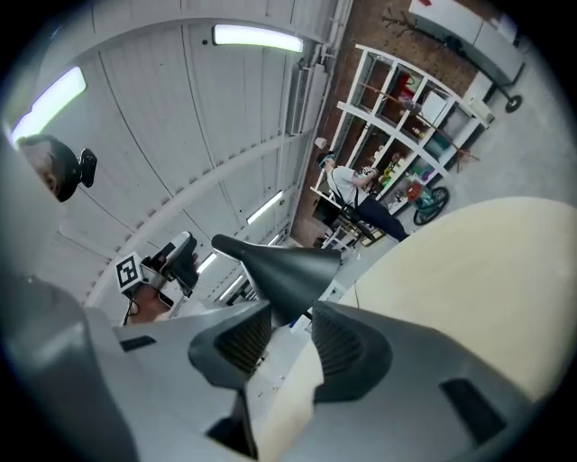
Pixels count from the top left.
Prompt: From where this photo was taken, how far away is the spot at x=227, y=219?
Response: Its depth is about 278 cm.

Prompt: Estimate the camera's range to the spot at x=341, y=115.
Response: About 211 cm from the camera.

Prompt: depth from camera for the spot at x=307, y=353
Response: It's about 51 cm away.

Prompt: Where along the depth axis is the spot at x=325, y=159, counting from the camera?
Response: 149 cm.

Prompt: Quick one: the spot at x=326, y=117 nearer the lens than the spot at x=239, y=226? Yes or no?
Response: yes

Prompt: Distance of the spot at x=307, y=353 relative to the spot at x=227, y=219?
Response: I'd say 287 cm.

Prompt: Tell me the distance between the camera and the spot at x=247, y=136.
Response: About 182 cm from the camera.

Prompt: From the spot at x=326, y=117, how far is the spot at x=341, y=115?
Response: About 33 cm.

